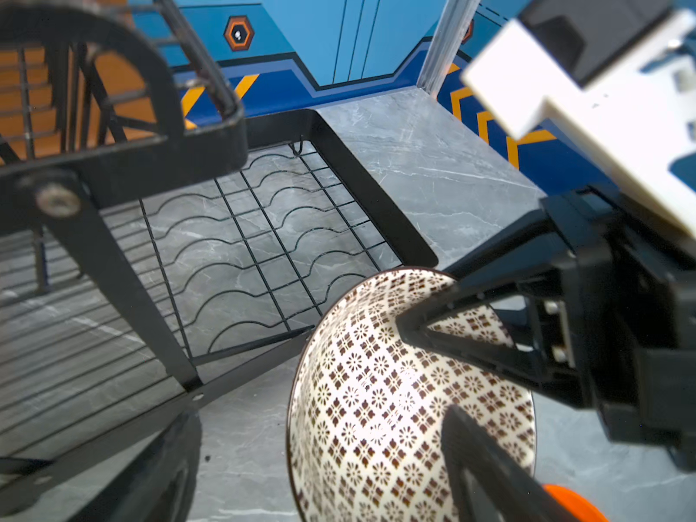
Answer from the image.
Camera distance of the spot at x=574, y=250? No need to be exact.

Roughly 11 centimeters.

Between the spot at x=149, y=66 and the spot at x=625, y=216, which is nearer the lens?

The spot at x=149, y=66.

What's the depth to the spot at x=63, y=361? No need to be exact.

Roughly 24 centimeters.

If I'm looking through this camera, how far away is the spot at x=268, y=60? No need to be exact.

Roughly 47 centimeters.

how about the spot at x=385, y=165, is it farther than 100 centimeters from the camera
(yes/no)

No.

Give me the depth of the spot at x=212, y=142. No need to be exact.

Roughly 8 centimeters.

